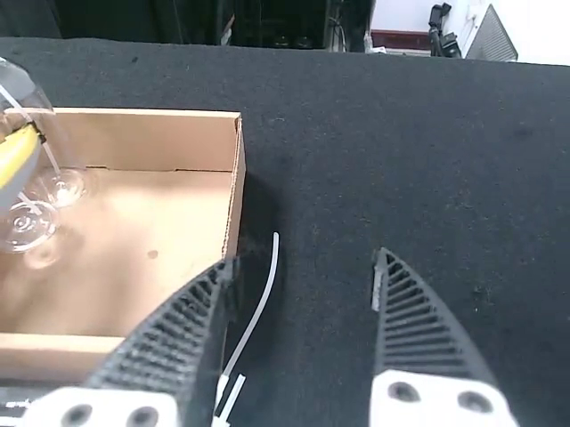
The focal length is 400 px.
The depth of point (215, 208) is 336 mm.
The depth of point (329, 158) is 363 mm.
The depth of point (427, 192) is 342 mm.
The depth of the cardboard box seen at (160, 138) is 332 mm.
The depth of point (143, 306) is 262 mm.
